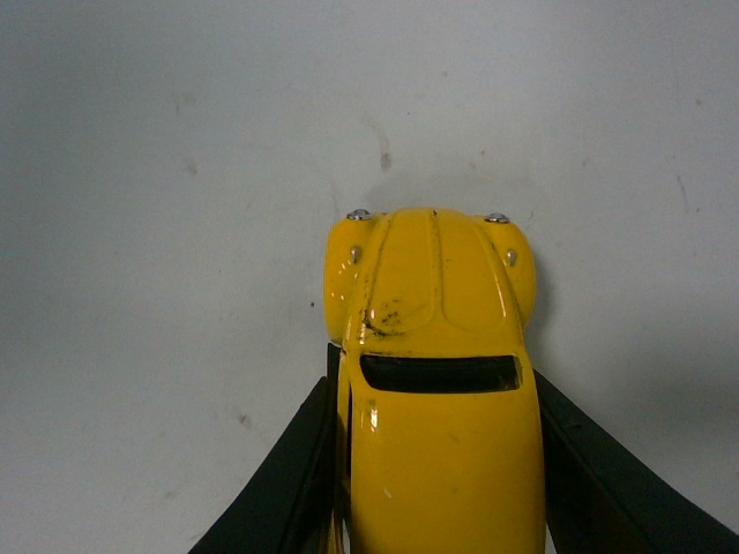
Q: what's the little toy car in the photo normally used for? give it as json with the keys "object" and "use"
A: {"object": "toy car", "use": "playing with or collecting"}
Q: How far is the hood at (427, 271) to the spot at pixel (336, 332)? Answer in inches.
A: roughly 0.9 in
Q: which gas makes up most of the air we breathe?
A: it's nitrogen, at about 78 percent of the air.
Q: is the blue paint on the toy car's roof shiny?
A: the roof is shiny, but it's yellow rather than blue.
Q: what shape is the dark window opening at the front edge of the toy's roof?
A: it's a wide, thin rectangle with rounded corners.
